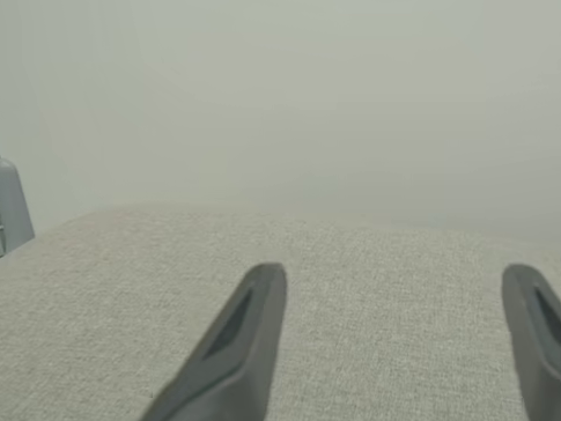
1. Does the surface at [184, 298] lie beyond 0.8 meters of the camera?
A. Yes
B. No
B
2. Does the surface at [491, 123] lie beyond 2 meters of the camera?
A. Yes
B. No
B
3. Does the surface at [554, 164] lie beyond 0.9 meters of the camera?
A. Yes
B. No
B
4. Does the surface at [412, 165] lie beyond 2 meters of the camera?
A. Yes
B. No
B
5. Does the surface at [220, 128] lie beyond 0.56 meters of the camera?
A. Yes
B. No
A
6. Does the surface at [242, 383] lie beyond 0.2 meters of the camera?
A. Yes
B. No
B
